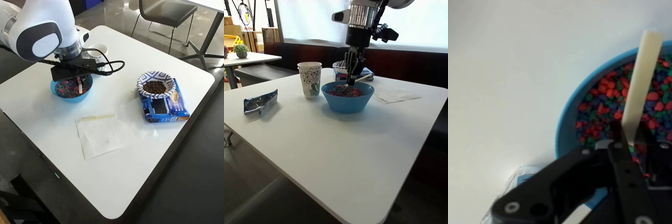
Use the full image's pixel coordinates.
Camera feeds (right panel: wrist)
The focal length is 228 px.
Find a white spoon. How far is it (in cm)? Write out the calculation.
Pixel: (643, 79)
Edge pixels: (629, 84), (649, 89)
Apparent span = sqrt((649 - 629)**2 + (89 - 84)**2) = 21 px
Real span ~ 1.2 cm
Depth = focal length * real span / apparent span = 228 * 1.2 / 21 = 13.0 cm
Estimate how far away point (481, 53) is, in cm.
21.7
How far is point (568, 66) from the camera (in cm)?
21.8
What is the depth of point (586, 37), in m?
0.205
